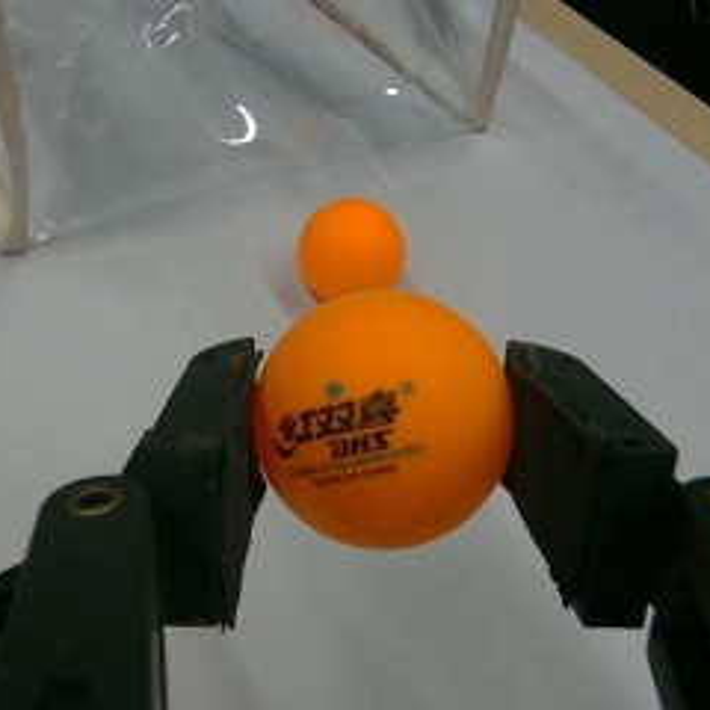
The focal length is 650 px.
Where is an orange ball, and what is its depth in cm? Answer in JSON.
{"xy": [383, 394], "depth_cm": 7.1}
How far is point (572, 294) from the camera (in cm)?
27.1
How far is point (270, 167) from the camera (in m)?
0.293
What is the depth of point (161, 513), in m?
0.063
